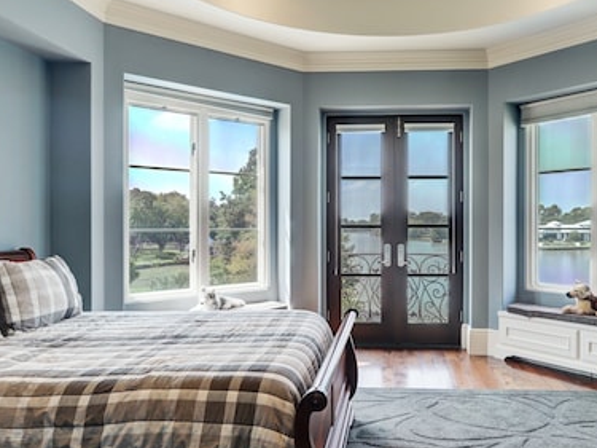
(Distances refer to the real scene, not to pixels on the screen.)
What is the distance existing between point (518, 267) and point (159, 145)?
3.45 meters

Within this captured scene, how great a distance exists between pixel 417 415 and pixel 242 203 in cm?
261

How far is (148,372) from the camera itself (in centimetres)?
199

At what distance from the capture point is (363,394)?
378 centimetres

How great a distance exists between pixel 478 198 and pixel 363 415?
2468 millimetres

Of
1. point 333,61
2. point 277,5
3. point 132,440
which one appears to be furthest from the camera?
point 333,61

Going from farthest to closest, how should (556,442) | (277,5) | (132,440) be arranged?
(277,5) → (556,442) → (132,440)

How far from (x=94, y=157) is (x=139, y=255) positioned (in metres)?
0.89

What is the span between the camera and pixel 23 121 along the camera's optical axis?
3.72 m

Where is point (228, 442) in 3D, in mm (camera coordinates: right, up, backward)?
(-223, -719, -1760)

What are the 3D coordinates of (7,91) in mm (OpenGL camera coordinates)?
(-1821, 838, -3575)

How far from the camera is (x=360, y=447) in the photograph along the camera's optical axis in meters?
2.89

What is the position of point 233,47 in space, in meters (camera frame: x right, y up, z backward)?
(-0.55, 1.55, -4.67)

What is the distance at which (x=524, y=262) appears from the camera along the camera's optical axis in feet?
15.6

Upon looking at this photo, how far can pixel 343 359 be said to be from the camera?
2.93 meters

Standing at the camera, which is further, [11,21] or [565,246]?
[565,246]

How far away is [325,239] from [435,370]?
169 cm

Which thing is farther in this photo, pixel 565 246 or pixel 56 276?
pixel 565 246

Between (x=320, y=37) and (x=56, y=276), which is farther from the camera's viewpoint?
(x=320, y=37)

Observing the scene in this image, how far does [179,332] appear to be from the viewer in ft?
8.88

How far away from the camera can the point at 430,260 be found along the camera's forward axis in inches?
204

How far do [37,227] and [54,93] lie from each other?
97cm

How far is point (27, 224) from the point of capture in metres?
3.78
